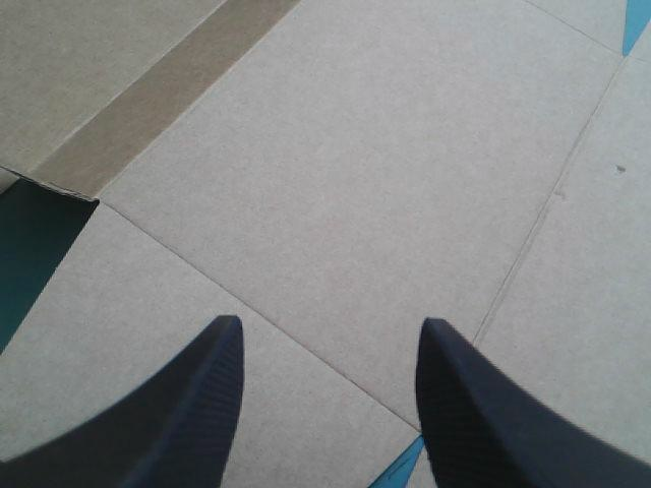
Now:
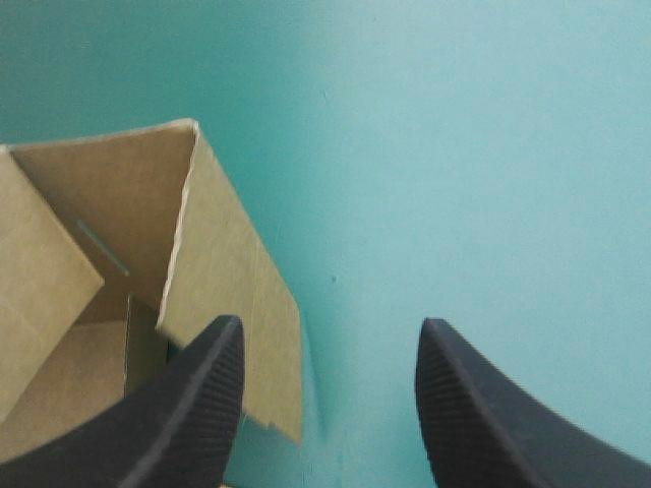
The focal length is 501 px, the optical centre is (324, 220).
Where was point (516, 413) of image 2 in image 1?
on the gripper
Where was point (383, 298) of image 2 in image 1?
[513, 61]
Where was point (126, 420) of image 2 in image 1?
on the gripper
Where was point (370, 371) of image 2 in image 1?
[487, 115]
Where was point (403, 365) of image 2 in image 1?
[526, 119]
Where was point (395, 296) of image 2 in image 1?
[526, 62]
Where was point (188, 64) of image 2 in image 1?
out of view
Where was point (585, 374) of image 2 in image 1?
out of view
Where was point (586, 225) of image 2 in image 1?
out of view
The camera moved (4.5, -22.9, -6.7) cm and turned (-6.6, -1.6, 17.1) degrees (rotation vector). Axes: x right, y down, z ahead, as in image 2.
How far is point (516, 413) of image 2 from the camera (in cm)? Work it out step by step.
Match in image 1: it moves with the camera, so can't triangulate
Depth by eye ≈ 8.0 cm
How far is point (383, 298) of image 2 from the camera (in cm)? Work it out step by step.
Match in image 1: (513, 61)
Lens distortion: small
Without the rotation = (513, 61) rotated by (6.6, 1.6, -17.1) degrees = (472, -61)
Disparity in y = -61 - 298 = -359 px
Pixels from centre = -61 - 220 = -281 px
Depth = (focal length · move down - pixels from centre · move ahead) / disparity = (501 · (-22.9) - (-281) · (-6.7)) / (-359) = (-11472.9 - 1882.7) / (-359) = -13355.6 / (-359) = 37.2 cm
